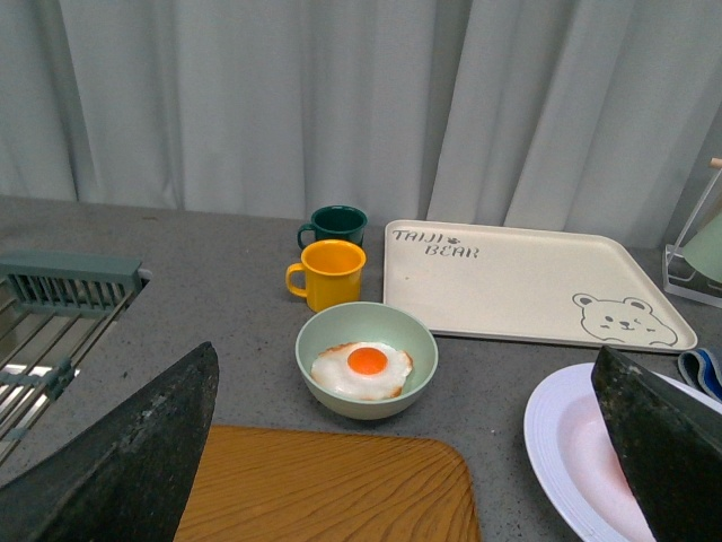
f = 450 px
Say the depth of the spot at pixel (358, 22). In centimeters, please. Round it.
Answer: approximately 59 cm
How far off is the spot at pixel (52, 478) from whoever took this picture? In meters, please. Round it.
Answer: approximately 0.06 m
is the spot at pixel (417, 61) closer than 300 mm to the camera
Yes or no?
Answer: no
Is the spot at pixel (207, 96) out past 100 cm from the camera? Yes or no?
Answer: no
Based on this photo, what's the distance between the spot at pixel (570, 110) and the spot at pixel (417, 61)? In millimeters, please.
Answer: approximately 221 mm
